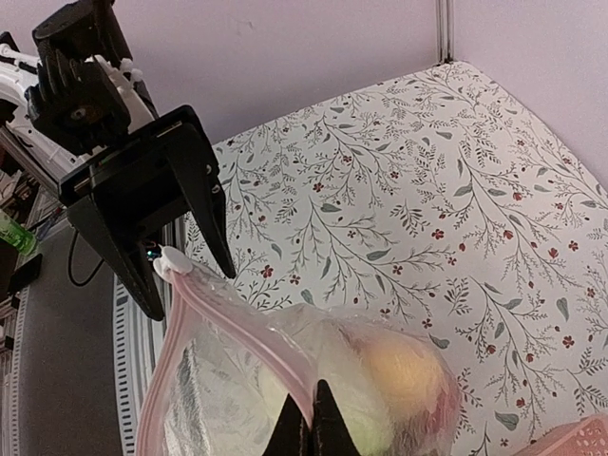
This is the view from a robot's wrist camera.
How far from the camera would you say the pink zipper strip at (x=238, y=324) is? 98 mm
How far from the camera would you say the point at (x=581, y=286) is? 320 mm
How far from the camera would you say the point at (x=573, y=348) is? 285 mm
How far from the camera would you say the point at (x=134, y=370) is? 421 mm
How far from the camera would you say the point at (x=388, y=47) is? 655 mm
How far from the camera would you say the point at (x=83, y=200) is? 150 mm
